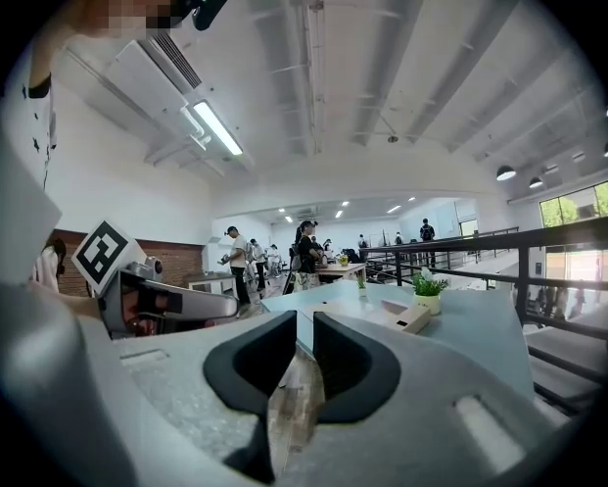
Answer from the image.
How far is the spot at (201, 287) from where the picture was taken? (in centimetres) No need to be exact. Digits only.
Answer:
325
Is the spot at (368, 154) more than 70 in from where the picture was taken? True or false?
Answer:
True
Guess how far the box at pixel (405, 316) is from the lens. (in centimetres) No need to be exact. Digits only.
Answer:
40
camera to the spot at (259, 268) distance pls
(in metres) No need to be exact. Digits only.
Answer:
4.71
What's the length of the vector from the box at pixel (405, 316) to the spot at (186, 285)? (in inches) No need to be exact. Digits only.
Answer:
151
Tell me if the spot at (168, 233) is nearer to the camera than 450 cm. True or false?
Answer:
True
